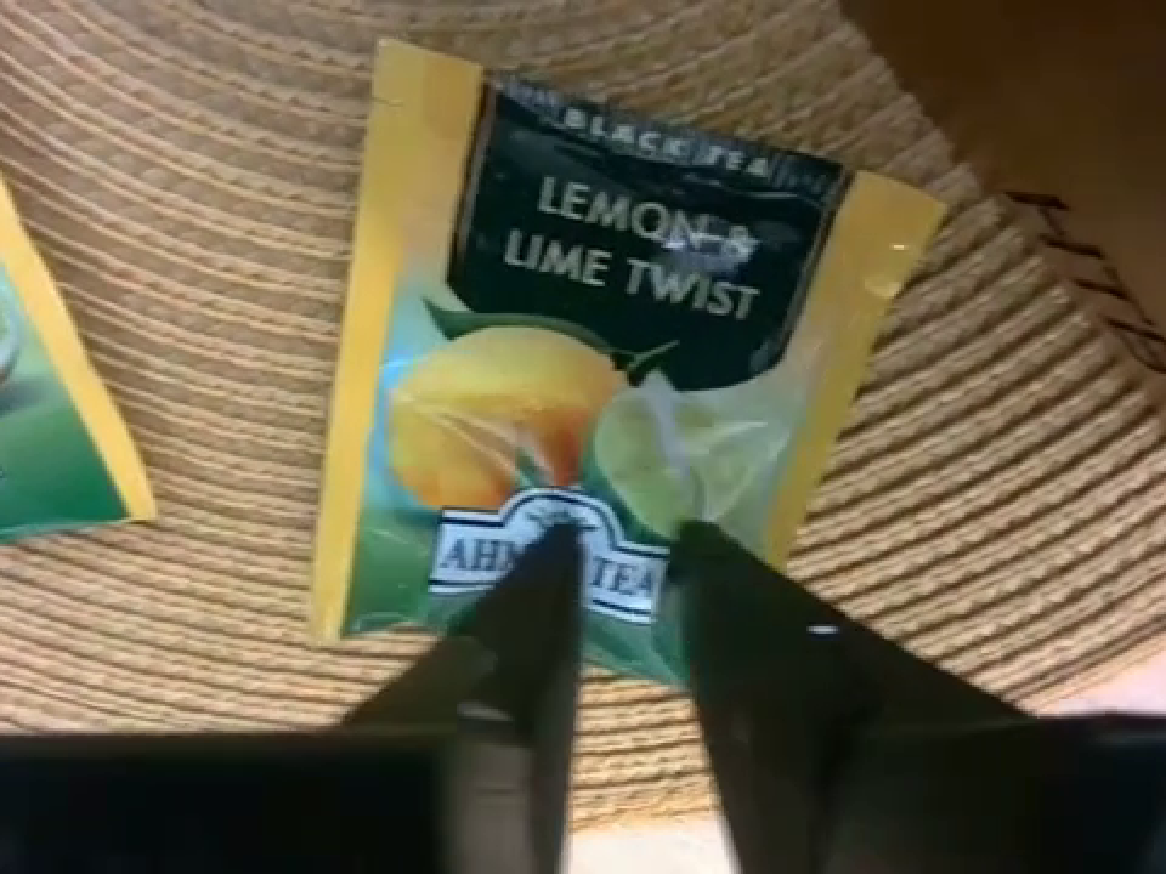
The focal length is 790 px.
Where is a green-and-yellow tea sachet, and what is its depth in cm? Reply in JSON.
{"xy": [598, 365], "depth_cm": 8.5}
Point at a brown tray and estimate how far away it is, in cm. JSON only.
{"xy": [1157, 219], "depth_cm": 7.0}
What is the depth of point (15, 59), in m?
0.07
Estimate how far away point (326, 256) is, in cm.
8.1
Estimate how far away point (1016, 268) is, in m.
0.09
